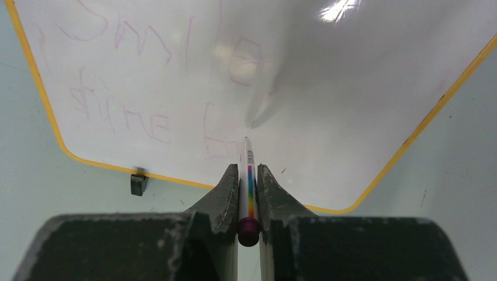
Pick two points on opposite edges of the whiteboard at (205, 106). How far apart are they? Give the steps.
Real size ≈ 35.6 cm
Edge pixels: (46, 106), (441, 106)
Apparent size = 441 - 46 = 395 px
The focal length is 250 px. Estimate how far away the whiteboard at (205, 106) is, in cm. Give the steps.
Distance = focal length * real size / apparent size = 250 * 35.6 / 395 = 22.5 cm
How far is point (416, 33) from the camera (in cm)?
17.7
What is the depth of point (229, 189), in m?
0.103
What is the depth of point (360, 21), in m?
0.174
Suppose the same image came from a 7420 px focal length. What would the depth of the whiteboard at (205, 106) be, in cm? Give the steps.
Distance = focal length * real size / apparent size = 7420 * 35.6 / 395 = 668.7 cm
